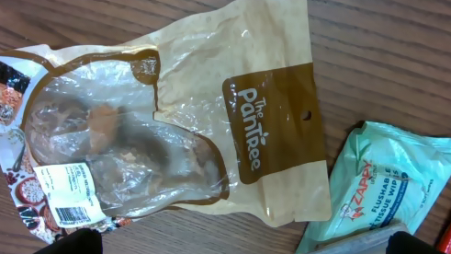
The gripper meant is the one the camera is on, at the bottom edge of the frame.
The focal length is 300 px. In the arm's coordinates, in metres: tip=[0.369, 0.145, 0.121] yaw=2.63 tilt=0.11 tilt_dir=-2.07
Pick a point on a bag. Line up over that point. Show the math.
Bag: at (138, 155)
Where the gripper would land: (246, 143)
Error right in the image ≈ -0.071 m
Error up in the image ≈ -0.012 m
Image right, in the arm's axes = (cos(yaw), sin(yaw)) = (cos(2.63), sin(2.63)) = (-0.872, 0.490)
Image up, in the arm's axes = (-sin(yaw), cos(yaw)) = (-0.490, -0.872)
Move = error right * image right + error up * image up = -0.071 * (-0.872, 0.490) + (-0.012) * (-0.490, -0.872) = (0.068, -0.024) m
Goal = tip + move = (0.369, 0.145) + (0.068, -0.024) = (0.437, 0.121) m
Distance to move = sqrt(0.068^2 + (-0.024)^2) = 0.072 m
Lined up to begin with (within 0.02 m)? 0.072 >= 0.02, so no
